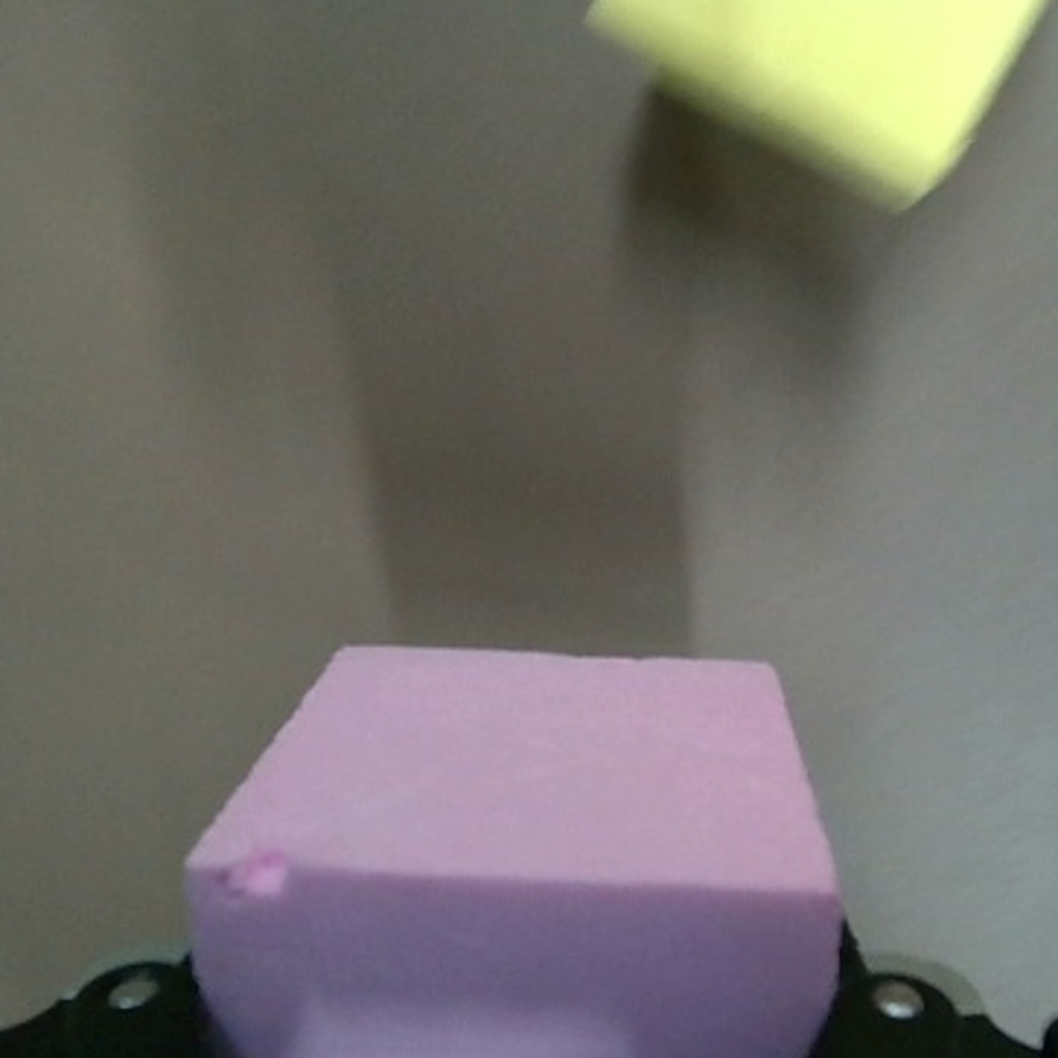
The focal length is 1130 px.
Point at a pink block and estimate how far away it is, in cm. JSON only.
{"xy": [514, 907], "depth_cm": 11.0}
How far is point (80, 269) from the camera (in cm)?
25.6
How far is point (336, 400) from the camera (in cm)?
25.1
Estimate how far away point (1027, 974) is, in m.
0.248
